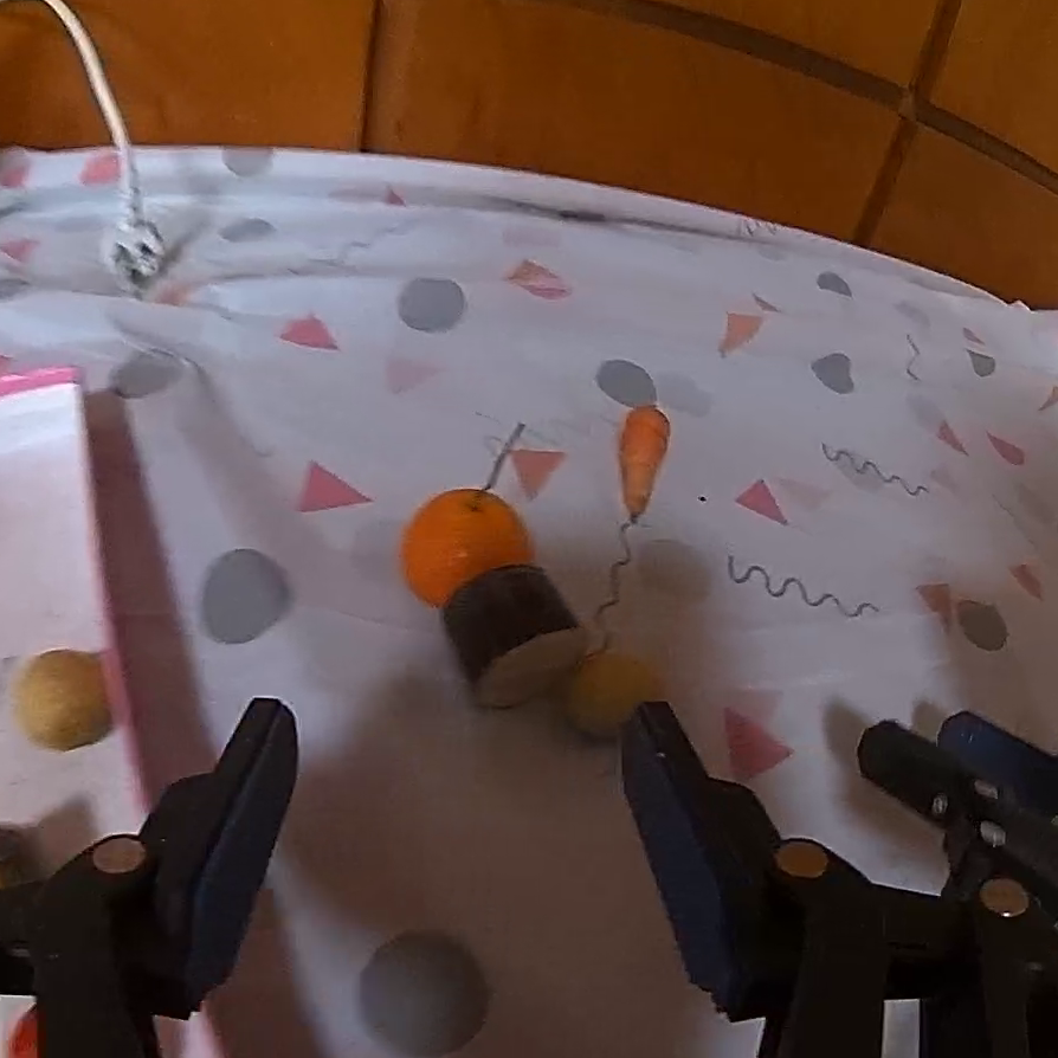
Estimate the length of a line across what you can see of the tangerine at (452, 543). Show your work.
Physical span ≈ 3.9 cm
Endpoints: (402, 569), (514, 512)
Span in the image = √((514 - 402)² + (569 - 512)²) = 126 px
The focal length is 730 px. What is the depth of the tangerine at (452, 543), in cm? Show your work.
Distance = focal length × physical span / span in the image = 730 × 3.9 / 126 = 22.6 cm
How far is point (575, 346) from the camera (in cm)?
35.1
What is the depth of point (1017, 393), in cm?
40.1
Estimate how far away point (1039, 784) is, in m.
0.158
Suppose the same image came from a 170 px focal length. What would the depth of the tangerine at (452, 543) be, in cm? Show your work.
Distance = focal length × physical span / span in the image = 170 × 3.9 / 126 = 5.3 cm
